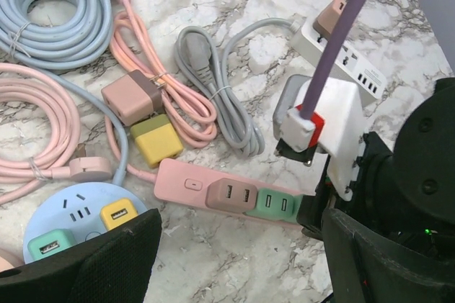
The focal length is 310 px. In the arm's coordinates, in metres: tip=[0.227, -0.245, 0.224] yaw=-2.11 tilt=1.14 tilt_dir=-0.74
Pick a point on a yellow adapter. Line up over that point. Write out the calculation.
Yellow adapter: pixel (120, 212)
Where the gripper would land: (168, 233)
Offset right in the picture ≈ -0.051 m
Offset up in the picture ≈ 0.014 m
Picture right, in the arm's axes = (cos(yaw), sin(yaw)) = (cos(-2.11), sin(-2.11)) = (-0.513, -0.858)
Picture up, in the arm's axes = (-sin(yaw), cos(yaw)) = (0.858, -0.513)
Move = offset right × picture right + offset up × picture up = -0.051 × (-0.513, -0.858) + 0.014 × (0.858, -0.513) = (0.038, 0.037) m
Goal = tip + move = (0.227, -0.245) + (0.038, 0.037) = (0.265, -0.208) m
Length of the move = √(0.038² + 0.037²) = 0.053 m
Lined up already (within 0.02 m)? 0.053 ≥ 0.02, so no
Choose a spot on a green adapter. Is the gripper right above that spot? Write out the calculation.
Green adapter: pixel (49, 245)
Where the gripper would land: (168, 233)
Offset right in the picture ≈ -0.099 m
Offset up in the picture ≈ -0.012 m
Picture right, in the arm's axes = (cos(yaw), sin(yaw)) = (cos(-2.11), sin(-2.11)) = (-0.513, -0.858)
Picture up, in the arm's axes = (-sin(yaw), cos(yaw)) = (0.858, -0.513)
Move = offset right × picture right + offset up × picture up = -0.099 × (-0.513, -0.858) + (-0.012) × (0.858, -0.513) = (0.040, 0.091) m
Goal = tip + move = (0.227, -0.245) + (0.040, 0.091) = (0.267, -0.154) m
Length of the move = √(0.040² + 0.091²) = 0.099 m
Lined up (within 0.02 m)? 0.099 ≥ 0.02, so no
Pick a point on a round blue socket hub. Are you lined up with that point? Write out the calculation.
Round blue socket hub: pixel (78, 209)
Where the gripper would land: (168, 233)
Offset right in the picture ≈ -0.086 m
Offset up in the picture ≈ 0.019 m
Picture right, in the arm's axes = (cos(yaw), sin(yaw)) = (cos(-2.11), sin(-2.11)) = (-0.513, -0.858)
Picture up, in the arm's axes = (-sin(yaw), cos(yaw)) = (0.858, -0.513)
Move = offset right × picture right + offset up × picture up = -0.086 × (-0.513, -0.858) + 0.019 × (0.858, -0.513) = (0.060, 0.064) m
Goal = tip + move = (0.227, -0.245) + (0.060, 0.064) = (0.287, -0.181) m
Length of the move = √(0.060² + 0.064²) = 0.088 m
Lined up (within 0.02 m)? 0.088 ≥ 0.02, so no
